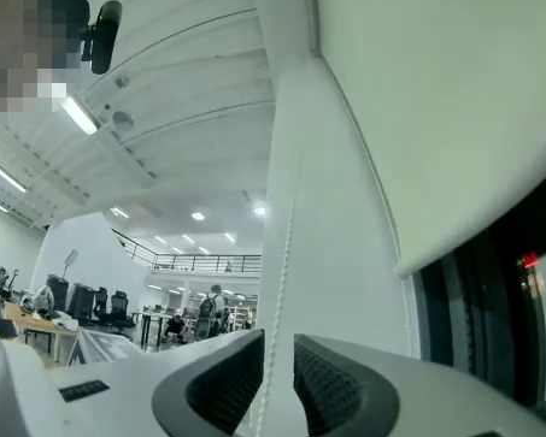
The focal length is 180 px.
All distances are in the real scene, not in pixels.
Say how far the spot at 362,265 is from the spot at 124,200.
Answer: 3.11 m
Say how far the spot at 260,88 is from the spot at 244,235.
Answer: 2.71 m
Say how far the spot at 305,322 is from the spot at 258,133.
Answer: 1.77 m
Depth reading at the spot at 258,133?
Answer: 1.69 m
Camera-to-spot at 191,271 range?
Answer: 3.91 m
